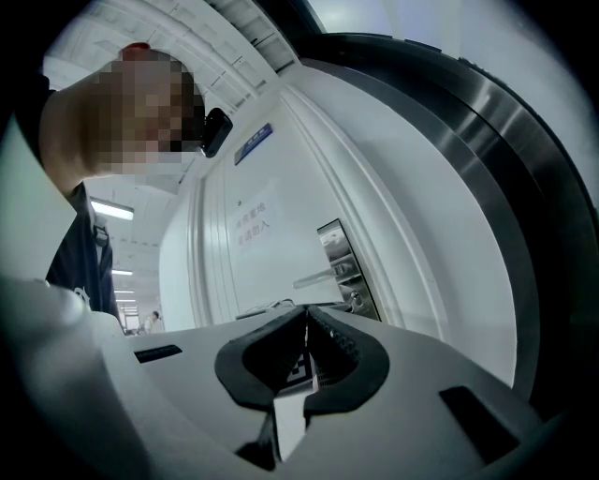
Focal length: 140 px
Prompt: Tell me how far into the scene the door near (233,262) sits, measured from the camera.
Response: 55.6cm.

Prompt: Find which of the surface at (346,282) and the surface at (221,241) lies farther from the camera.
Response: The surface at (221,241).

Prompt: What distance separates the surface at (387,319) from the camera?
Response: 24.4cm.

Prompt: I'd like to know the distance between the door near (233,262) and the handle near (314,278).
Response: 37.4cm.

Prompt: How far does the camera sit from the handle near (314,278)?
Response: 36.4cm.

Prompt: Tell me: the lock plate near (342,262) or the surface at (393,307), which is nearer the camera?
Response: The surface at (393,307).

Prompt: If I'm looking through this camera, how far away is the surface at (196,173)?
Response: 98.7cm.

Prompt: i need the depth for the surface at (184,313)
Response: 69.0cm.

